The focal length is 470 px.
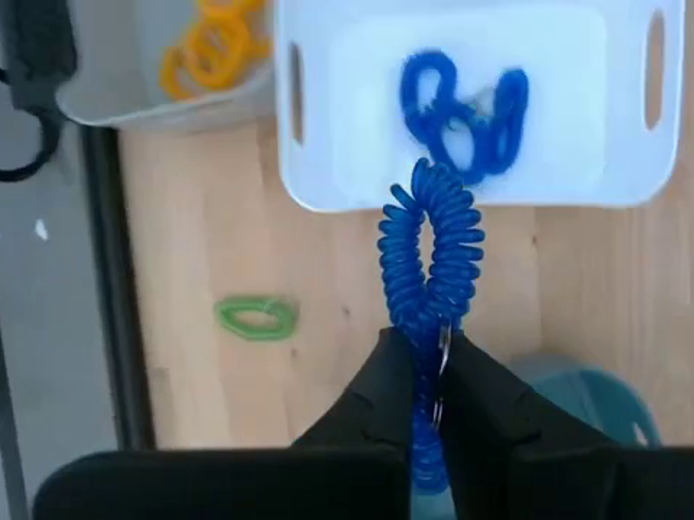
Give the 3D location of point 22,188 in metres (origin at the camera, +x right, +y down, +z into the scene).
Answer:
(-0.271, -0.060, 0.406)

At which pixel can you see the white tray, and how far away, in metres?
(341, 145), 0.319 metres

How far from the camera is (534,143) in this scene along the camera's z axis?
29.2 centimetres

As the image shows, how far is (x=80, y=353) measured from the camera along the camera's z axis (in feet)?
1.294

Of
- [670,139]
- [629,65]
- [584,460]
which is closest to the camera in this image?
[584,460]

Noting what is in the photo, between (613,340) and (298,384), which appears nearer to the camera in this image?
(613,340)

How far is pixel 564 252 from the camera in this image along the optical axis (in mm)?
292

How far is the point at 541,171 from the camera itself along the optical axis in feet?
0.954

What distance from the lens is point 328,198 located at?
285 mm

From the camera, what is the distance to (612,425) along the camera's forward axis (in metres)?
0.259

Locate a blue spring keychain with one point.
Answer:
(431, 253)

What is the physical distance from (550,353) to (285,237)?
0.641ft

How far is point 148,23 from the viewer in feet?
1.136

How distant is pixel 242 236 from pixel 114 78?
13.1 centimetres

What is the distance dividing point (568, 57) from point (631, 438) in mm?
228

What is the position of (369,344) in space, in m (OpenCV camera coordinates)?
(0.016, 0.058, 0.323)

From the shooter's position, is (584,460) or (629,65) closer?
(584,460)

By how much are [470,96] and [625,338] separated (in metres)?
0.183

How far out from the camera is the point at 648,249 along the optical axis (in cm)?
27.8
